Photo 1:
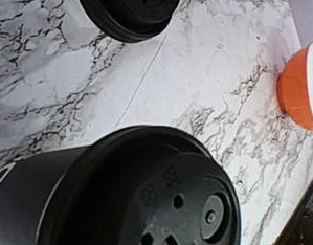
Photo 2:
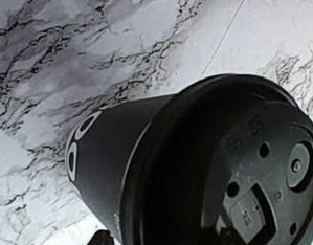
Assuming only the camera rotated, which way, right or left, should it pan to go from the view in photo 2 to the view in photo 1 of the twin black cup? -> right
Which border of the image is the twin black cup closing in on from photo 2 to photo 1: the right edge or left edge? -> left edge
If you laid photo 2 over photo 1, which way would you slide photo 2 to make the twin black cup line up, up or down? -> down
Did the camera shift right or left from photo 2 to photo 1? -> right
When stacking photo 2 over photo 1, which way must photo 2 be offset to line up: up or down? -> down
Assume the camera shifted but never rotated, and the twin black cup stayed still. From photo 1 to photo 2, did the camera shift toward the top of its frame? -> no
